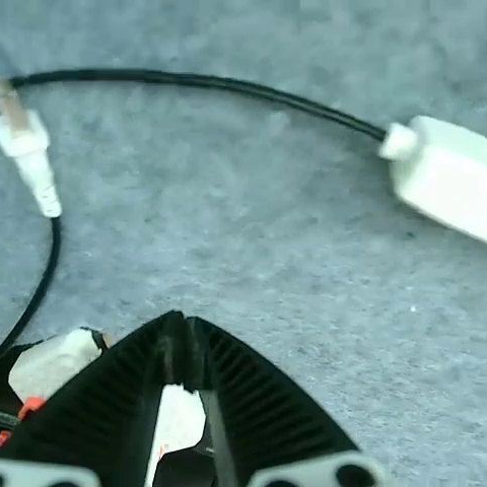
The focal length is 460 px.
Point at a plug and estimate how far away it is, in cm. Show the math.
Position in the image: (471, 183)
Opposite edges: (446, 225), (485, 137)
Size in the image = sqrt((485 - 446)**2 + (225 - 137)**2) = 96 px
Physical size ~ 2.8 cm
Depth = focal length * physical size / size in the image = 460 * 2.8 / 96 = 13.4 cm
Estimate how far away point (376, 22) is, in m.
0.13
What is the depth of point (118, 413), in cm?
9.1
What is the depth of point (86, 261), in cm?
19.9
